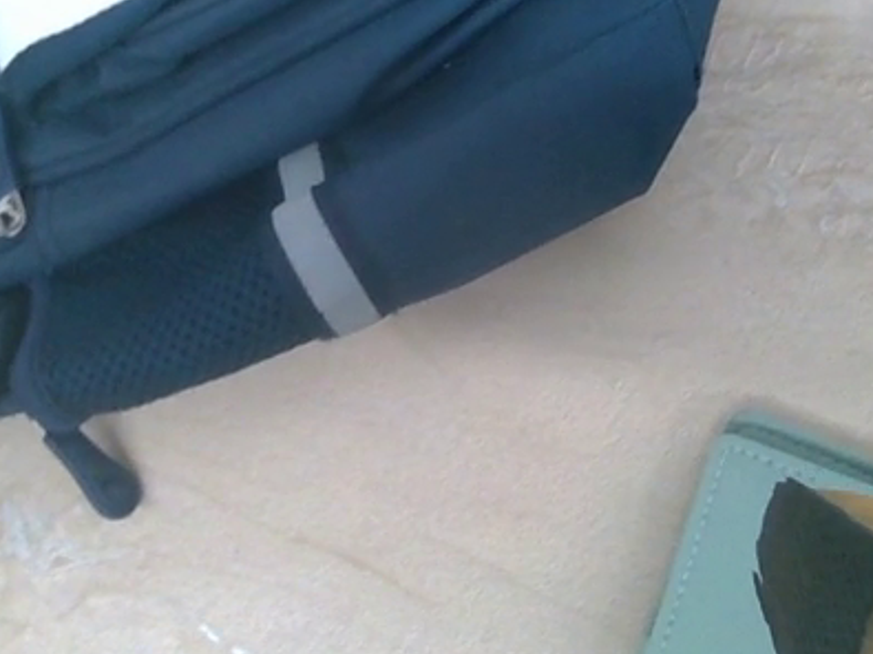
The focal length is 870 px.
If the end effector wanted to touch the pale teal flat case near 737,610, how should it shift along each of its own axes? Right 8.9 cm, then down 8.9 cm, then forward 6.2 cm.
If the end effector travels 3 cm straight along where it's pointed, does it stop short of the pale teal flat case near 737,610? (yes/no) Yes.
